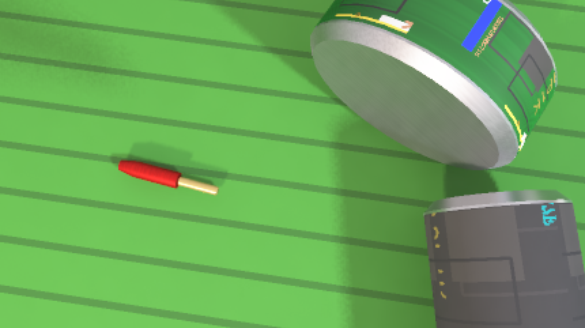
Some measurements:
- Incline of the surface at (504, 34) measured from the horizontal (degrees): 19
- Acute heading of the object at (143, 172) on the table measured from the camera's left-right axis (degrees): 15
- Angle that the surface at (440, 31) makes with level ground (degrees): 3
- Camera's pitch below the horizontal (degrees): 80
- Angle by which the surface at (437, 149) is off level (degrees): 90
